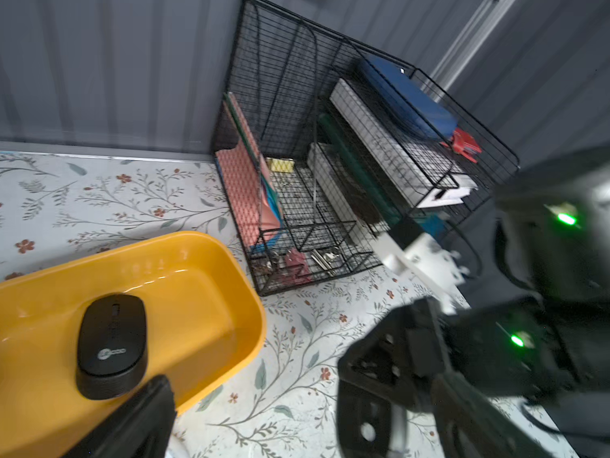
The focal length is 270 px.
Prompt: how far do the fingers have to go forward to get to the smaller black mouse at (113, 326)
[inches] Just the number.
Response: 5.5

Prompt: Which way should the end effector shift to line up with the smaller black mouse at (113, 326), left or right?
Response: left

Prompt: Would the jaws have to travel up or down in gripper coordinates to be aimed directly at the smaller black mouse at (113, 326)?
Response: down

